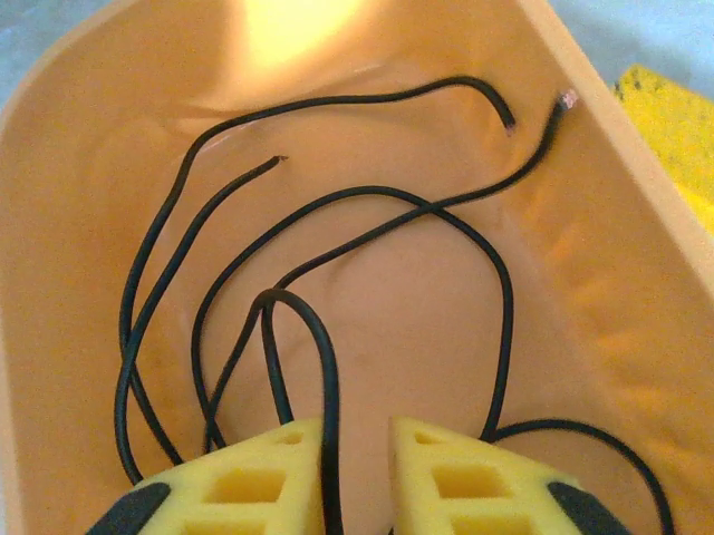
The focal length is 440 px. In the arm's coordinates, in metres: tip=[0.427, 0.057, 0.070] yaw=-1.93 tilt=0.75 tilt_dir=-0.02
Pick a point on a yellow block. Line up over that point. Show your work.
Yellow block: pixel (673, 117)
Where the gripper would land: (407, 418)
Error right in the picture ≈ 0.087 m
Error up in the picture ≈ 0.089 m
Picture right, in the arm's axes = (cos(yaw), sin(yaw)) = (cos(-1.93), sin(-1.93)) = (-0.352, -0.936)
Picture up, in the arm's axes = (-sin(yaw), cos(yaw)) = (0.936, -0.352)
Move = error right * picture right + error up * picture up = 0.087 * (-0.352, -0.936) + 0.089 * (0.936, -0.352) = (0.053, -0.113) m
New position = tip + move = (0.427, 0.057) + (0.053, -0.113) = (0.480, -0.056) m
Length of the move = sqrt(0.053^2 + (-0.113)^2) = 0.125 m
Lined up before the move (within 0.02 m)? 0.125 >= 0.02, so no
